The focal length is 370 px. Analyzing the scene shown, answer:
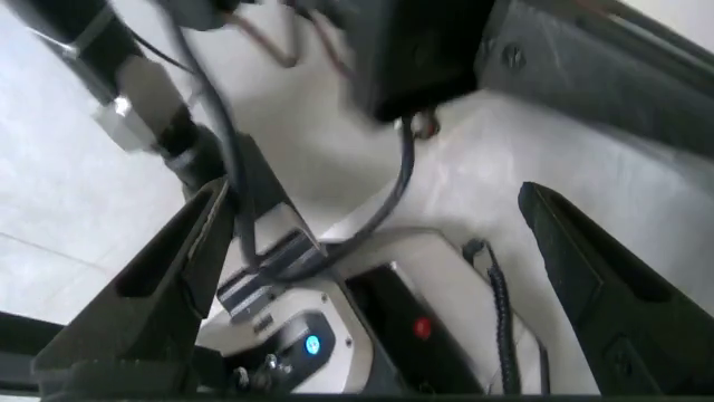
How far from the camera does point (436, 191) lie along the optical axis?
36.74 inches

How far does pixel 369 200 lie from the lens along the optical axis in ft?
3.351

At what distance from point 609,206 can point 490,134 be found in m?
0.316

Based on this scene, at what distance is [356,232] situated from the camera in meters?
0.970

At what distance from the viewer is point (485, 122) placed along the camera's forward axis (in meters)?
0.955

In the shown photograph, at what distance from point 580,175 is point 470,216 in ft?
0.809

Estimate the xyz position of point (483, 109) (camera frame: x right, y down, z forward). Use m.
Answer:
(0.337, -0.240, 0.970)

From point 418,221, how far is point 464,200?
124mm

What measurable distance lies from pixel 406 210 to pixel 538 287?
13.97 inches

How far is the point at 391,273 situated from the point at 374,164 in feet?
0.926

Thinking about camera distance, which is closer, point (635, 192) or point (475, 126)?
point (635, 192)

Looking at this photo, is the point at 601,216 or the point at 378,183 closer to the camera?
the point at 601,216

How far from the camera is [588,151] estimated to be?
80.3 centimetres

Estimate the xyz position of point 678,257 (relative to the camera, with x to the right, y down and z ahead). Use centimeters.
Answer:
(57.5, 10.2, 64.9)

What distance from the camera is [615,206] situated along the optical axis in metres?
0.732

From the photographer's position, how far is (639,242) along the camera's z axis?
0.686 metres

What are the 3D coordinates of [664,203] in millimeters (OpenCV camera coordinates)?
(589, 7, 697)

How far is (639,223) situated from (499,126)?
37.7 centimetres

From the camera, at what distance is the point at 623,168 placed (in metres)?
0.757

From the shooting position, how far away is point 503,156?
0.890 m

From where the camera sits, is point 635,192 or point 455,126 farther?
point 455,126
